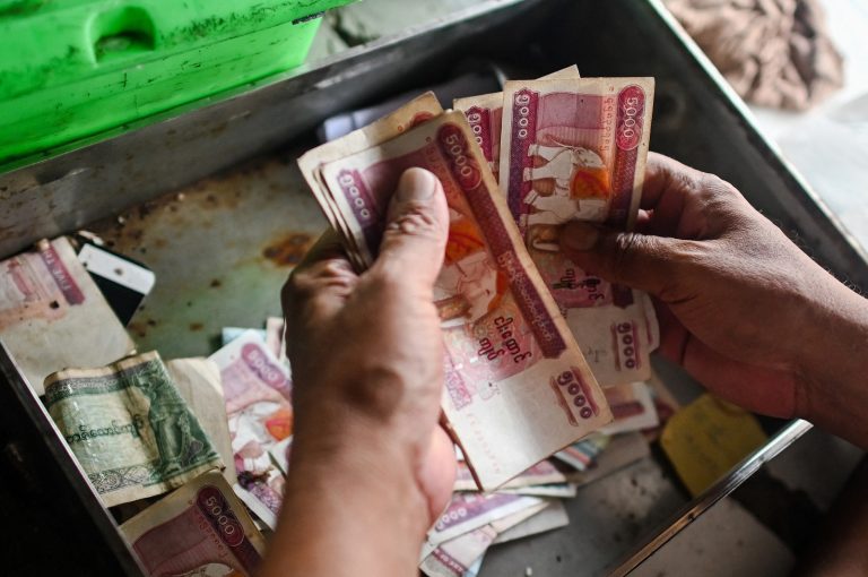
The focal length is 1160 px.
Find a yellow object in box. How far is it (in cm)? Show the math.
Location: (709, 440)
Opposite edges: (673, 463), (752, 414)
Size in pixels = √((752 − 673)² + (463 − 414)²) = 93 px
True size ≈ 5.0 cm
Depth = focal length × true size / size in pixels = 1160 × 5.0 / 93 = 62.4 cm
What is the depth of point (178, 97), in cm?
55.7
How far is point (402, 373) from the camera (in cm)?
43.7
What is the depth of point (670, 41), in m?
0.611
